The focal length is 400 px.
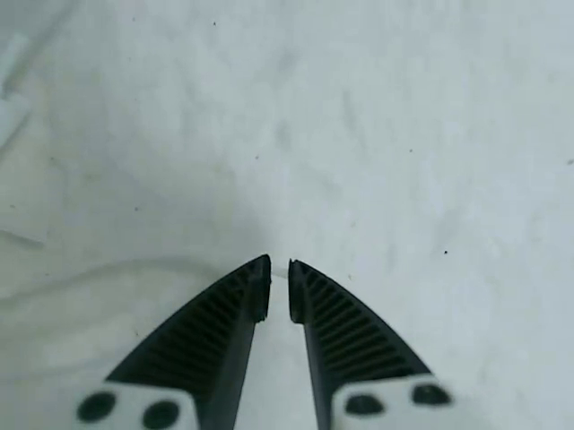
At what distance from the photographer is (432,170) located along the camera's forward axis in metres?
0.153

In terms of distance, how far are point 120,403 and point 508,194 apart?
14.7cm

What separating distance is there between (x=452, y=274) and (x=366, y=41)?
93 mm

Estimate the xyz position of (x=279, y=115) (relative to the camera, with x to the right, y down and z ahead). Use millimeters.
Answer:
(-6, -36, 146)

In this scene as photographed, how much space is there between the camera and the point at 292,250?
0.150m

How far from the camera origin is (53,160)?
142mm

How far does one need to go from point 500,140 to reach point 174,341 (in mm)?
135

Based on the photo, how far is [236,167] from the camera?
14.6 cm

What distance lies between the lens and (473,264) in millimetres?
157

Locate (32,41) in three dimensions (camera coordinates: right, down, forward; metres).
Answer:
(-0.090, -0.060, 0.139)

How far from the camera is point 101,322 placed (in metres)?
0.147

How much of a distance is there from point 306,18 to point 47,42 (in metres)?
0.090

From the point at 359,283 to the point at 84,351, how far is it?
104mm

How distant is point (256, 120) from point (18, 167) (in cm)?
8.5

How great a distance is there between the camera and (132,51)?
5.56 inches

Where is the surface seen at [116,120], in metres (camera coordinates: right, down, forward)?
(-0.063, -0.033, 0.142)

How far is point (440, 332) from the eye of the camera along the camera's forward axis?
15.8 centimetres

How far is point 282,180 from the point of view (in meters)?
0.147
